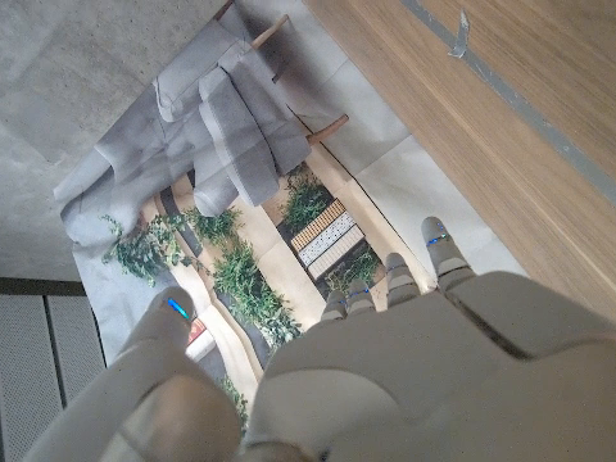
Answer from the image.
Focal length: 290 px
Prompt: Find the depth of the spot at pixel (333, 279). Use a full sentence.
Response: The camera sees the spot at pixel (333, 279) at a depth of 55.7 cm.

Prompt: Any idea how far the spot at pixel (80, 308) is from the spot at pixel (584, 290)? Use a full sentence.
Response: The Euclidean distance from the spot at pixel (80, 308) to the spot at pixel (584, 290) measures 175.4 cm.

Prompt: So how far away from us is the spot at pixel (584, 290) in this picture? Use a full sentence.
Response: By my estimate, the spot at pixel (584, 290) is 32.7 cm from the camera.

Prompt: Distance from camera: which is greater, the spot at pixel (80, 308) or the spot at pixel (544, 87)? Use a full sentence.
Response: Of the two, the spot at pixel (80, 308) and the spot at pixel (544, 87), the farther is the spot at pixel (80, 308).

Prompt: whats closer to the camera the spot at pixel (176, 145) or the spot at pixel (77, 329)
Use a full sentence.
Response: Checking the spot at pixel (176, 145) against the spot at pixel (77, 329), the one with less depth is the spot at pixel (176, 145).

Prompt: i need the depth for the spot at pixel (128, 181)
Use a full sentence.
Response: Measured from the camera, the spot at pixel (128, 181) is 81.7 cm away.

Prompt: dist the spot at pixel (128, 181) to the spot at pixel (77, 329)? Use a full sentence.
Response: A string stretched from the spot at pixel (128, 181) to the spot at pixel (77, 329) would measure 90.1 cm.

